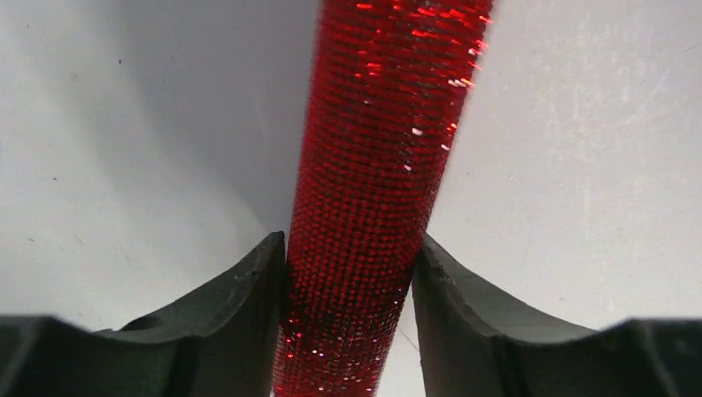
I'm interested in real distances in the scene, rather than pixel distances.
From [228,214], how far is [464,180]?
8.2 cm

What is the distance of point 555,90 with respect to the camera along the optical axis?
4.91 inches

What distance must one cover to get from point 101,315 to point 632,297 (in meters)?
0.210

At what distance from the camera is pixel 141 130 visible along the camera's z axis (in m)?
0.142

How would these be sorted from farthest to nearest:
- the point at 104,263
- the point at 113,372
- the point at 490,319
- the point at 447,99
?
the point at 104,263
the point at 447,99
the point at 490,319
the point at 113,372

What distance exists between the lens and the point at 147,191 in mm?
152

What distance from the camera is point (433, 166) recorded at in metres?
0.111

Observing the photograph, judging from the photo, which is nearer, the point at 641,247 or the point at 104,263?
the point at 641,247

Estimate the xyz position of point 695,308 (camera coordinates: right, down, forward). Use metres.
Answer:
(0.126, 0.040, 0.155)

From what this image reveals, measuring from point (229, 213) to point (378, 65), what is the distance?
84 millimetres

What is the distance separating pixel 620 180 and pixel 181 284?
162 mm

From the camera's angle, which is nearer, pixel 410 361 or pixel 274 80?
pixel 274 80

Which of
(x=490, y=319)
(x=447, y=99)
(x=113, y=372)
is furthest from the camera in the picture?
(x=447, y=99)

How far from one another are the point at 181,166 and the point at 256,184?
26 mm

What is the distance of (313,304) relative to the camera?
0.406ft

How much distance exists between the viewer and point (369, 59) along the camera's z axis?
0.094 metres

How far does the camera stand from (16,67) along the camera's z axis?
0.445 ft

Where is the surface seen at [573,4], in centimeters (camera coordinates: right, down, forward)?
(6.1, -5.3, 11.4)

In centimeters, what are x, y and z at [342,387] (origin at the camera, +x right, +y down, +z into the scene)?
(-0.3, 5.9, 13.4)

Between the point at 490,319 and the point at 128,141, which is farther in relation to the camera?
the point at 128,141

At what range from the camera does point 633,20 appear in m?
0.115

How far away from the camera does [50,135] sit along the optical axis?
145 millimetres

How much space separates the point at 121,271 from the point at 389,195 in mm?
121
